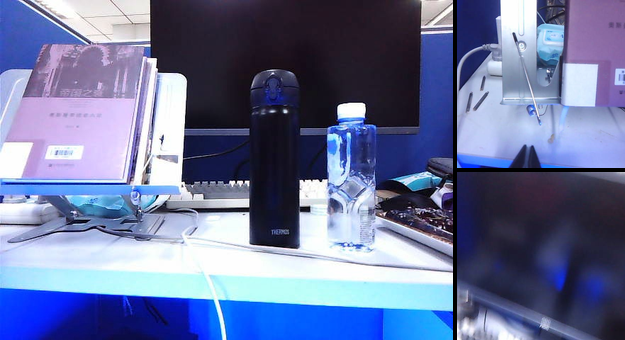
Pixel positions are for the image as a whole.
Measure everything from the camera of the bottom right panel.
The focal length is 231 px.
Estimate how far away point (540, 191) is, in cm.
45.8
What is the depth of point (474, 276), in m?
0.60
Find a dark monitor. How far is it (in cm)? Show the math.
Pixel: (570, 256)
Edge pixels: (558, 321), (592, 175)
Size in pixels = √((592 − 558)² + (321 − 175)²) = 150 px
True size ≈ 32.7 cm
Distance = focal length × true size / size in pixels = 231 × 32.7 / 150 = 50.4 cm
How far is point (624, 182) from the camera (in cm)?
40.3
